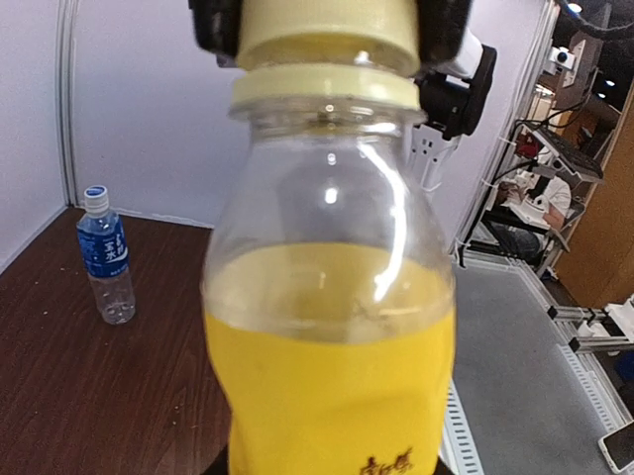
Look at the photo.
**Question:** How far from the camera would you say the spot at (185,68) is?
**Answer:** about 56.4 cm

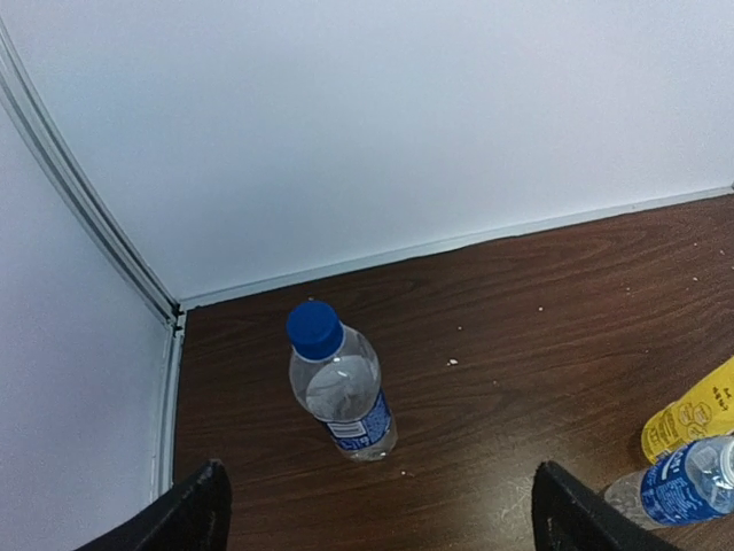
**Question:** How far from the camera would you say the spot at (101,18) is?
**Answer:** about 25.7 cm

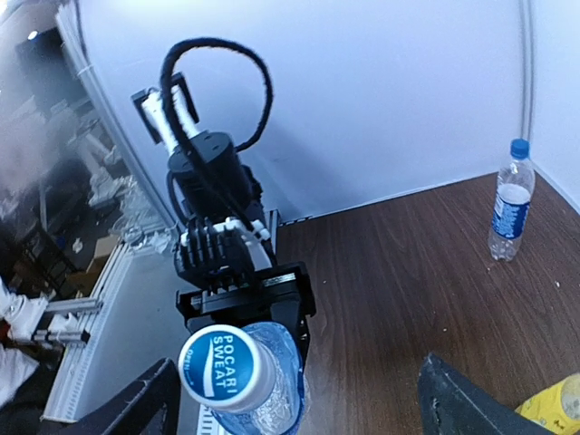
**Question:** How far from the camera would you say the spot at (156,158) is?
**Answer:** about 69.3 cm

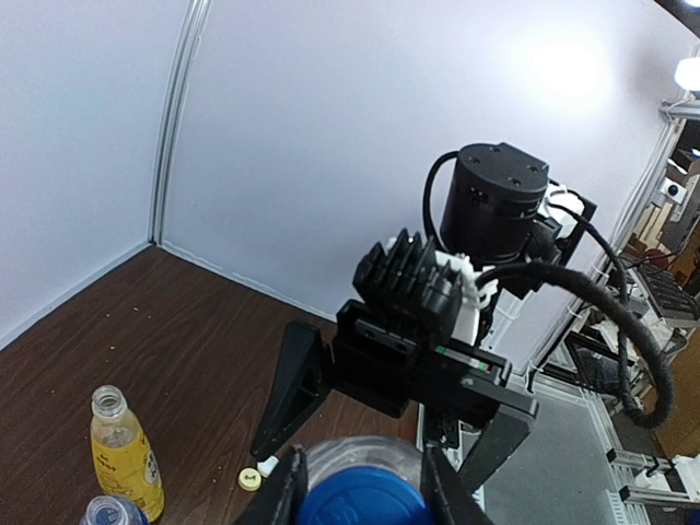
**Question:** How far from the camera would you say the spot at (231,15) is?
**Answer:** about 61.6 cm

